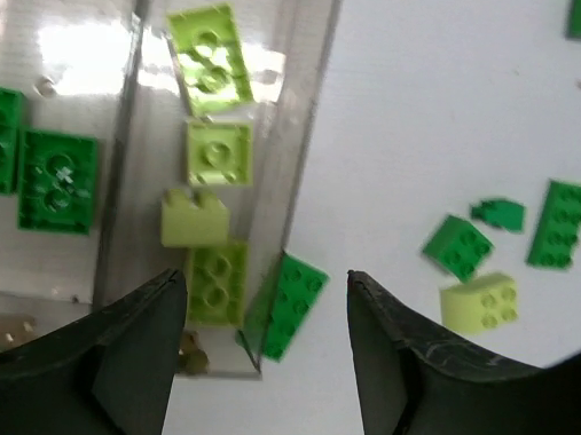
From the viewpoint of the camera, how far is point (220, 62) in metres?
0.218

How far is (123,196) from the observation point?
239mm

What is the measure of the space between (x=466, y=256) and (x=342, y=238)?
0.083m

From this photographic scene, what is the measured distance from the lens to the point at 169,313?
0.415ft

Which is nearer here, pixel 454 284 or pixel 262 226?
pixel 262 226

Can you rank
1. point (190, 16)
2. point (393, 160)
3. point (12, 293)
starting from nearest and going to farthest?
point (190, 16) < point (12, 293) < point (393, 160)

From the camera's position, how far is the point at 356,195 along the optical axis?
11.04 inches

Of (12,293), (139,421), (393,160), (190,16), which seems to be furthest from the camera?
(393,160)

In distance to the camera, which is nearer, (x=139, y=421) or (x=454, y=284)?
(x=139, y=421)

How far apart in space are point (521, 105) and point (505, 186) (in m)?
0.054

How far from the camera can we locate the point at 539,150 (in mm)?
314

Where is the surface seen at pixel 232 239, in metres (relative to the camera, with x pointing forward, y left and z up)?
(0.251, 0.033, -0.013)

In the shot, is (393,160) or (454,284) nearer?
(393,160)

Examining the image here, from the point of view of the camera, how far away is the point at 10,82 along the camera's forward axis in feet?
0.697

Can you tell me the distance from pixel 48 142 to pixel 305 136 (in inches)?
4.60

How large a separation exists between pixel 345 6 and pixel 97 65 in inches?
5.37

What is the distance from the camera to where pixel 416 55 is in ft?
0.891

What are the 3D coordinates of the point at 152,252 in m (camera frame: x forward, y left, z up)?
(0.250, 0.077, -0.020)

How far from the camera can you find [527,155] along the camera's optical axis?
1.022 feet

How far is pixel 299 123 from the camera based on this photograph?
21.0 centimetres

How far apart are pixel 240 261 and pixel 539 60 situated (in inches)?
9.22

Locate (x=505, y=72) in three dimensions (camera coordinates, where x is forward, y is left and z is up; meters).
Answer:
(0.292, -0.138, 0.093)

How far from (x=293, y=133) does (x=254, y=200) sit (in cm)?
5.9
